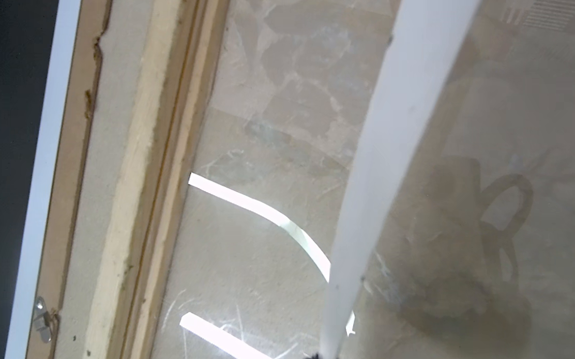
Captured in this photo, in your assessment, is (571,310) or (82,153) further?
(82,153)

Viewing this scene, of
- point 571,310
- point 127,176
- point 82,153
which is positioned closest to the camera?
point 571,310

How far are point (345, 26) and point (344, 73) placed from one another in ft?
0.06

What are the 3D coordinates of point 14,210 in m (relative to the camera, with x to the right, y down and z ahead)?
(-0.151, 0.016, 0.209)

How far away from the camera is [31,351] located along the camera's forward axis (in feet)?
0.67

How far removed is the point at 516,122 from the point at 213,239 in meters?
0.12

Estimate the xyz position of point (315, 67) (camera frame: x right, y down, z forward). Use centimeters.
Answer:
(1.1, -4.1, 13.7)

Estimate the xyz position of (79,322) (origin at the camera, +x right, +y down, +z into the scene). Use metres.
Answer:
(-0.107, 0.070, 0.192)

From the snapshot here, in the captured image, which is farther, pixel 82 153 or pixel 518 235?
pixel 82 153

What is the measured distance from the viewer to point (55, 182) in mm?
197

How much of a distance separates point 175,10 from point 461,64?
10.9 centimetres

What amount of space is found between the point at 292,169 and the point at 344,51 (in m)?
0.05

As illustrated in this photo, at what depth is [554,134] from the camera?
10.3cm

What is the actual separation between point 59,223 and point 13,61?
0.09 metres

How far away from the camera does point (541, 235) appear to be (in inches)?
4.10

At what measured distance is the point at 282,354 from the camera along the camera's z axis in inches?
5.59

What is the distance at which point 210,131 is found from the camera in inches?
6.22

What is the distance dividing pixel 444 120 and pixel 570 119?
3.7 centimetres

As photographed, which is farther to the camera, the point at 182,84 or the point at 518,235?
the point at 182,84

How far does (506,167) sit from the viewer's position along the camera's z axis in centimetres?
10.8

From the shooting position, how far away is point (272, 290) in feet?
0.47

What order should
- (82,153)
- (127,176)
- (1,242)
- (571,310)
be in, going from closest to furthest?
(571,310) < (127,176) < (82,153) < (1,242)

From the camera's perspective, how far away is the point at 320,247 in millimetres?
136
